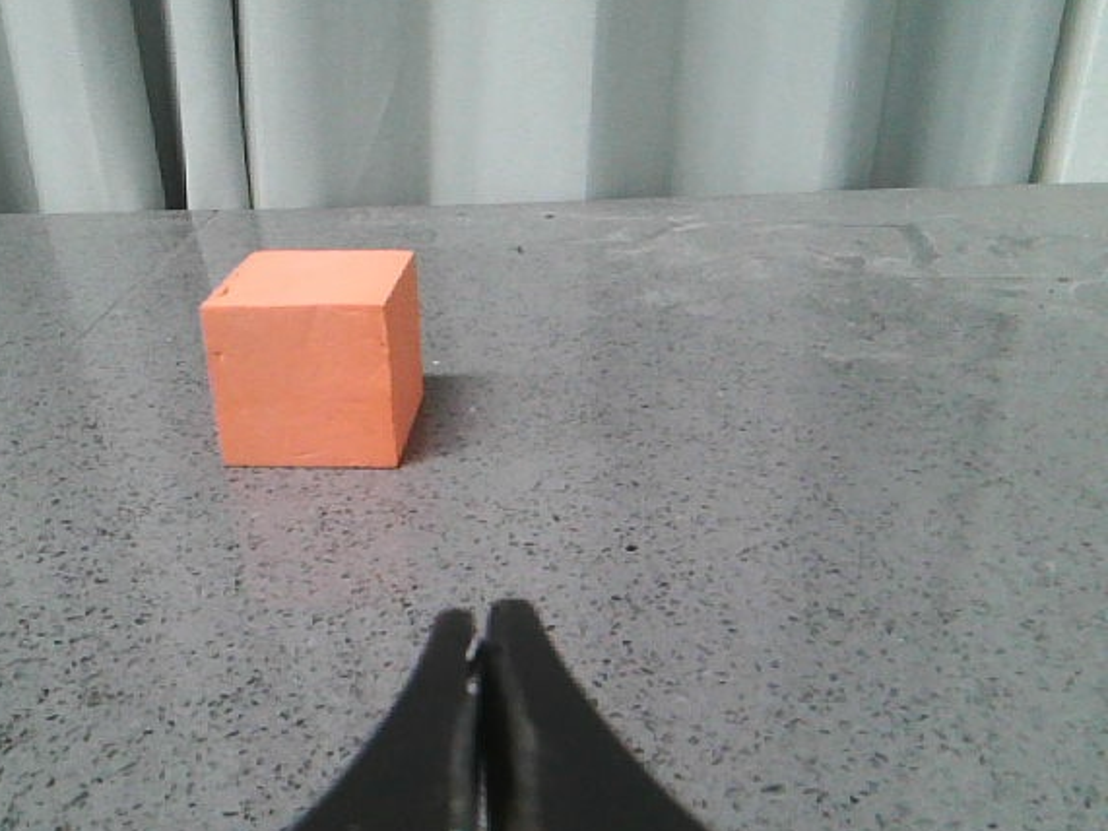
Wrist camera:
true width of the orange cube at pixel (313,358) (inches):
3.1
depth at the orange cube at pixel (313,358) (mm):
310
